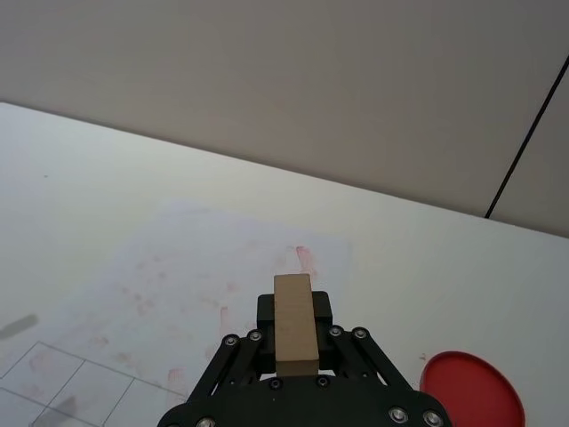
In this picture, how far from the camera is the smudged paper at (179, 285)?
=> 34.6 cm
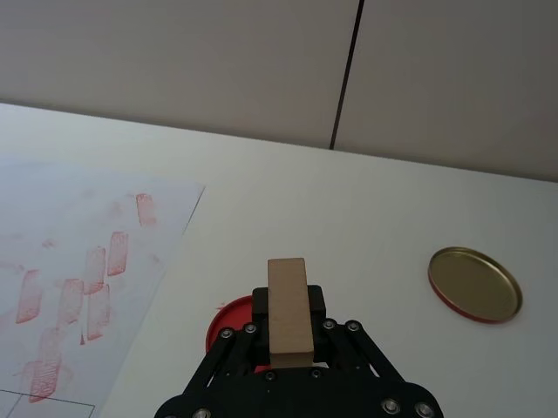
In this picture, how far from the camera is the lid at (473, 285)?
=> 29.9 cm
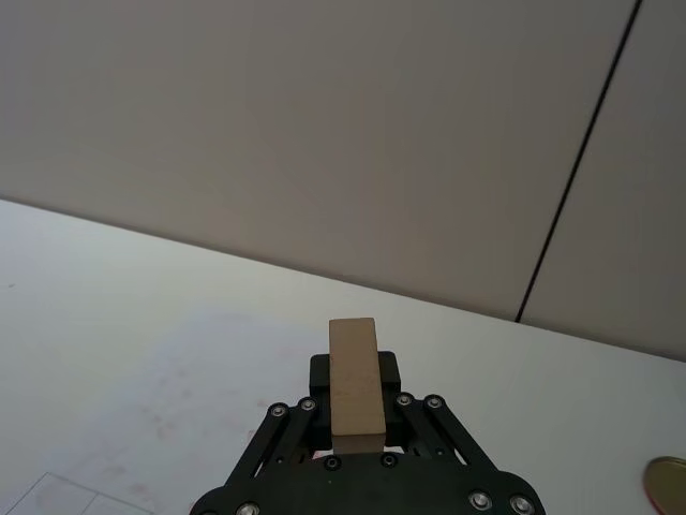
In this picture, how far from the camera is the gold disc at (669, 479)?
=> 34.7 cm
